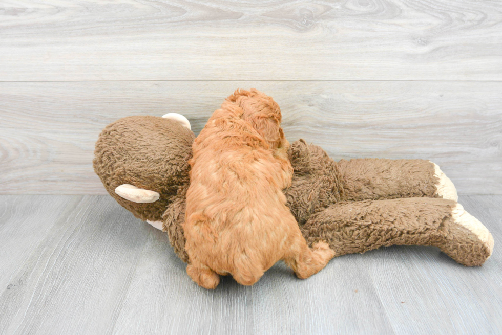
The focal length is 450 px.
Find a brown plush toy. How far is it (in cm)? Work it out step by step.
Pixel: (311, 193)
Edges: (96, 156), (486, 229)
Size in the image = √((486 - 96)² + (229 - 156)²) = 397 px
Physical size ≈ 52.0 cm
Distance from the camera = focal length · physical size / size in the image = 450 · 52.0 / 397 = 58.9 cm
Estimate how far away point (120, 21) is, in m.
0.652
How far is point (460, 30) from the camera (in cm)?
65.3
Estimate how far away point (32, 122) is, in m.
0.720
